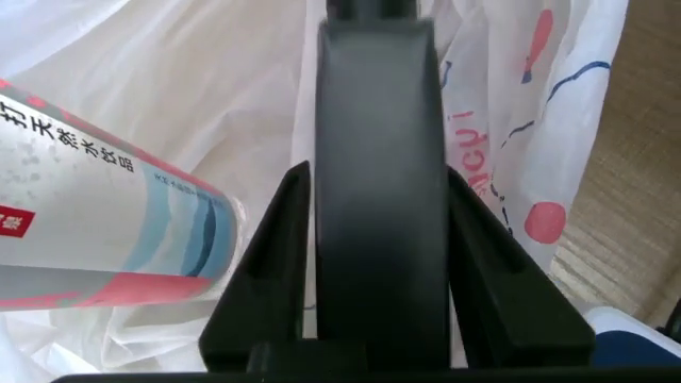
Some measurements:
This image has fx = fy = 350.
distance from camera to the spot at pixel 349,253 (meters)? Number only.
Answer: 0.083
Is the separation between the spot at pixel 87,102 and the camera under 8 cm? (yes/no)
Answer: no
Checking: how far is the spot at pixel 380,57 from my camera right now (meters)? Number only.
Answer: 0.084
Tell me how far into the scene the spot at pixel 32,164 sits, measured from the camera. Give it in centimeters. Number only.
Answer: 7.5
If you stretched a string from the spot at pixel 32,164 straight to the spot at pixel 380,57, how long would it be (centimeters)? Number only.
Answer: 8.1
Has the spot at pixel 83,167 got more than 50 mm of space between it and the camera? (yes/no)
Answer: yes
